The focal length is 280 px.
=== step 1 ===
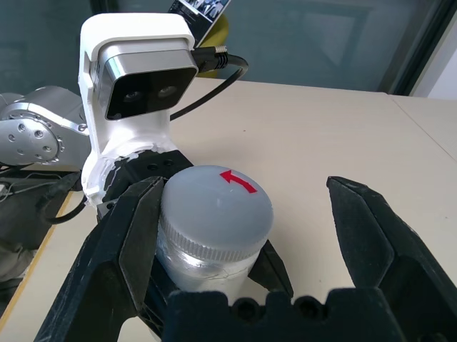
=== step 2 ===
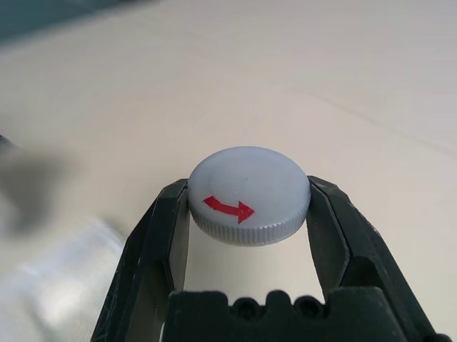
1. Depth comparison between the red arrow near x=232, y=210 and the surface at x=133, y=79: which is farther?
the surface at x=133, y=79
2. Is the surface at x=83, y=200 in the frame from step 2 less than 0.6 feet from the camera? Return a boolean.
false
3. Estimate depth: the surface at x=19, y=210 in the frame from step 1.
roughly 4.1 feet
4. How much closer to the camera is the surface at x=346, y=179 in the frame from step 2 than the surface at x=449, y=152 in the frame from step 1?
0.6 feet
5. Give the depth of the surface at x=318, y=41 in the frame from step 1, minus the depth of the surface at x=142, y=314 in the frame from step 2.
3.8 feet
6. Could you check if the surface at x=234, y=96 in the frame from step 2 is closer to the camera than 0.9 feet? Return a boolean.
false
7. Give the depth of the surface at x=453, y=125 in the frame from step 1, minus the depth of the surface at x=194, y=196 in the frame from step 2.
1.6 feet
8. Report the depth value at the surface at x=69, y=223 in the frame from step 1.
roughly 1.0 feet
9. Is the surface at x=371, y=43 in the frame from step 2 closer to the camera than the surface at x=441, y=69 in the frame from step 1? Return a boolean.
true
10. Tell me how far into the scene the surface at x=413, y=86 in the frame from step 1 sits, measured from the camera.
roughly 5.1 feet
